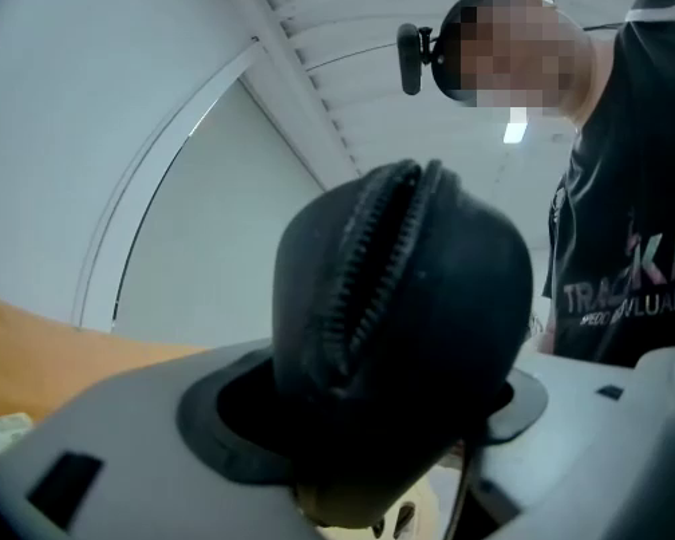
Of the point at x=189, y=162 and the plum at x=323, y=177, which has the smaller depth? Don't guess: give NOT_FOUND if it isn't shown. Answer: NOT_FOUND
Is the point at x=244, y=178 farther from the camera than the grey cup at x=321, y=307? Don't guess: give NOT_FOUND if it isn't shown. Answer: NOT_FOUND
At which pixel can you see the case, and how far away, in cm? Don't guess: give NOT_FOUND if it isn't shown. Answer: x=393, y=299, 7 cm
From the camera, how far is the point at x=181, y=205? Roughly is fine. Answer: 79 cm.
